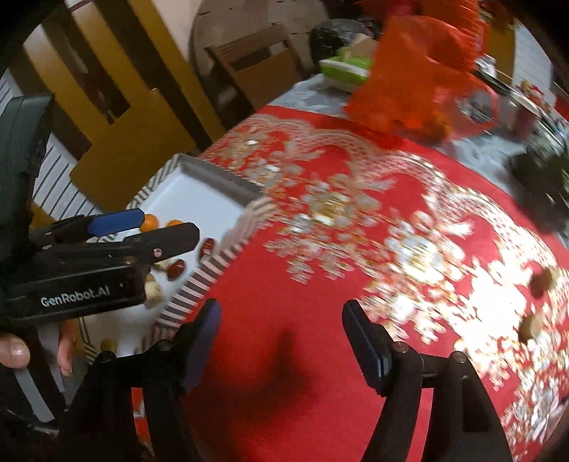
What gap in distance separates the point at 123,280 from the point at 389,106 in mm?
325

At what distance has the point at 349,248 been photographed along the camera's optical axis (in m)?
0.201

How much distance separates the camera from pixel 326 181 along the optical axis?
24.7cm

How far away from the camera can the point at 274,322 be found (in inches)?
7.38

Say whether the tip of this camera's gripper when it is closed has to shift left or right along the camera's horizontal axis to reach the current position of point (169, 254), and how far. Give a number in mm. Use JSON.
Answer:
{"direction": "left", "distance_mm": 63}

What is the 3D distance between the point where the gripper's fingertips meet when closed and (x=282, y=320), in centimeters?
6.4

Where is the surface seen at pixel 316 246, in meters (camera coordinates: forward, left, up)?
(0.212, -0.035, -0.001)

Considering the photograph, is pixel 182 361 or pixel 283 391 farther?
pixel 283 391

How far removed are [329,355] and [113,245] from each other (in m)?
0.170

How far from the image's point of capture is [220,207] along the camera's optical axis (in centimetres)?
27.2

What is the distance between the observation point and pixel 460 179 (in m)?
0.197

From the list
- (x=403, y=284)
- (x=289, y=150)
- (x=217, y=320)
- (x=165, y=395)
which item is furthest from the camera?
(x=289, y=150)

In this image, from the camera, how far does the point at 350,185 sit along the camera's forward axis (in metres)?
0.235

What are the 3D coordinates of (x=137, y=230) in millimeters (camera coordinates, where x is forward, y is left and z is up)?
(306, 237, 25)

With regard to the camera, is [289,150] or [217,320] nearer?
[217,320]

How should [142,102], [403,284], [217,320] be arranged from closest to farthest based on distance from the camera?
[217,320] → [403,284] → [142,102]

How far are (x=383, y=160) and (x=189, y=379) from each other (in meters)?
0.286

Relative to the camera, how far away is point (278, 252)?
8.66 inches

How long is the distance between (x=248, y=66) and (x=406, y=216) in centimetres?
78.9

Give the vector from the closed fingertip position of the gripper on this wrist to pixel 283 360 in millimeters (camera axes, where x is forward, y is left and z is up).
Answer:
(39, -2, -62)

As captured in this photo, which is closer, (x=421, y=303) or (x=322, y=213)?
(x=421, y=303)

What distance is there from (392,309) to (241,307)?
0.138 m

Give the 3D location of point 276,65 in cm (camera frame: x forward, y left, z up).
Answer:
(64.9, 1.4, 71.6)

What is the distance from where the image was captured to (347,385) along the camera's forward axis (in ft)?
0.474

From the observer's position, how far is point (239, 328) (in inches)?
7.58

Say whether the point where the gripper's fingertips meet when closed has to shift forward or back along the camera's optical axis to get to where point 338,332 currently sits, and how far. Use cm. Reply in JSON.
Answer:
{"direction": "forward", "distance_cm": 3.9}

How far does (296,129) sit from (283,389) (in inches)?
13.72
